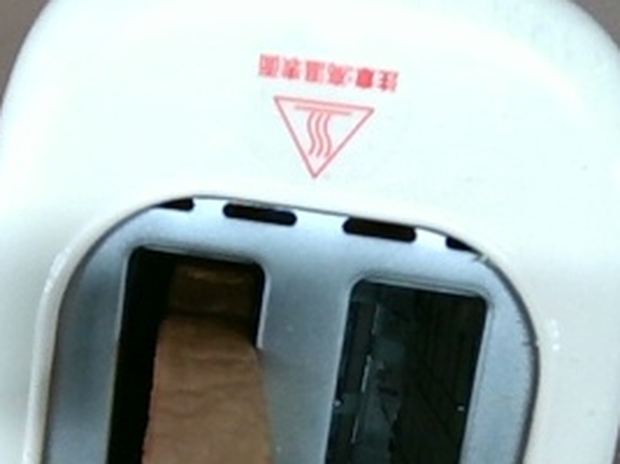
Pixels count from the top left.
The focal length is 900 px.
The range from the camera to the point at (607, 47) is 169 millimeters.
Relative to the camera, the point at (544, 82) sits at a depth of 162 millimeters.
The camera sees the point at (184, 205) at a depth of 163 millimeters.
The actual distance between the point at (456, 219) and the point at (479, 182) is close to 8 millimeters.
Measured point to point, the point at (184, 205) and the point at (607, 47) are 81 millimeters apart.
From the look of it, the point at (233, 395) is 147 millimeters from the camera.
The point at (456, 219) has a depth from the camera of 162 millimeters.
Measured from the camera, the point at (479, 182) is 162 millimeters away.
